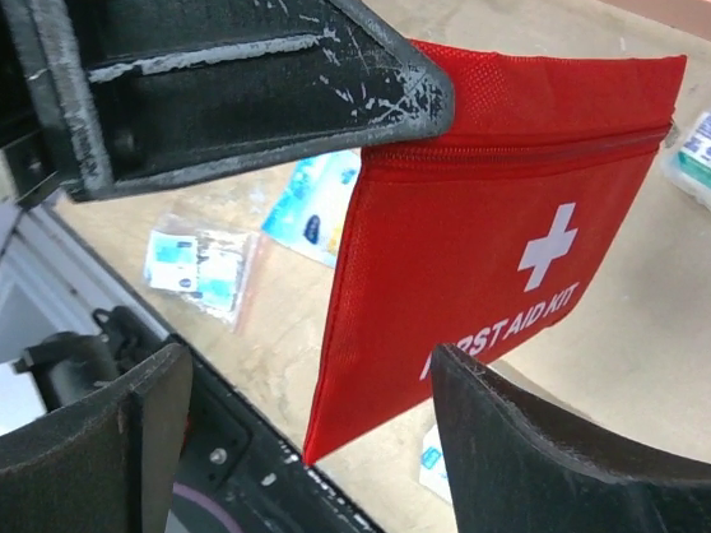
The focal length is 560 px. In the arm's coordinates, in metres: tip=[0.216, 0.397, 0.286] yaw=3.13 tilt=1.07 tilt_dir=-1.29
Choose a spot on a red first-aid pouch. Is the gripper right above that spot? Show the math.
Red first-aid pouch: pixel (479, 239)
Where the gripper would land: (333, 354)
Error right in the image ≈ 0.038 m
Error up in the image ≈ 0.035 m
Image right, in the arm's axes = (cos(yaw), sin(yaw)) = (cos(3.13), sin(3.13)) = (-1.000, 0.012)
Image up, in the arm's axes = (-sin(yaw), cos(yaw)) = (-0.012, -1.000)
Move = error right · image right + error up · image up = 0.038 · (-1.000, 0.012) + 0.035 · (-0.012, -1.000) = (-0.038, -0.035) m
Target = tip + move = (0.216, 0.397) + (-0.038, -0.035) = (0.178, 0.362) m
Distance to move = √((-0.038)² + (-0.035)²) = 0.052 m
Lined up (within 0.02 m)? 0.052 ≥ 0.02, so no
